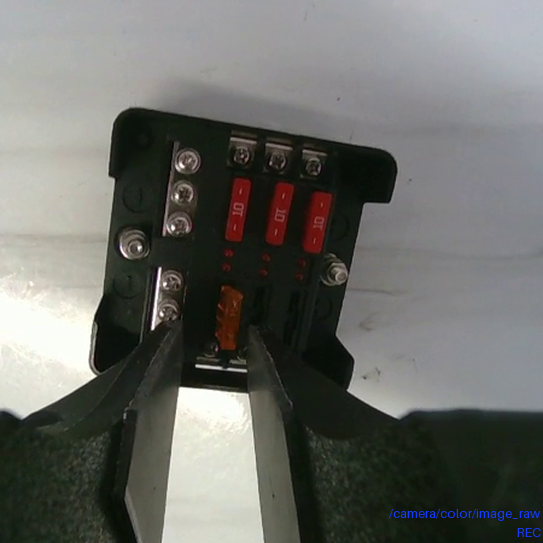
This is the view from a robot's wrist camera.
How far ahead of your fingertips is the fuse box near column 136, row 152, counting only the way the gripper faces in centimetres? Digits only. 4.5
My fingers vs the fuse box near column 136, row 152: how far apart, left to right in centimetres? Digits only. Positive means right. -2.2
